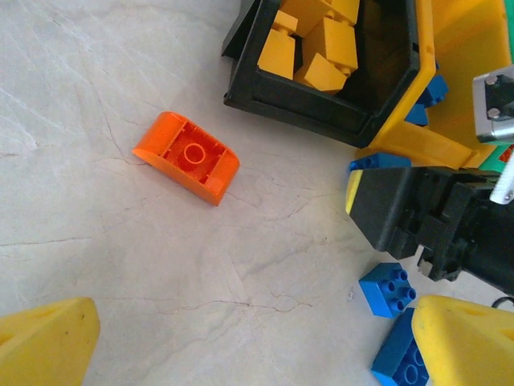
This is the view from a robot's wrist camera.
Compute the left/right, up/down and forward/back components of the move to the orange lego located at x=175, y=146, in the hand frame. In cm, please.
4.7 centimetres to the left, 1.4 centimetres up, 11.7 centimetres forward

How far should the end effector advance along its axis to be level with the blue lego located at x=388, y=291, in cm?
Roughly 11.1 centimetres

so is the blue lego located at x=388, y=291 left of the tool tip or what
No

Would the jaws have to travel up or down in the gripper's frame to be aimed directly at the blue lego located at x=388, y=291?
Down

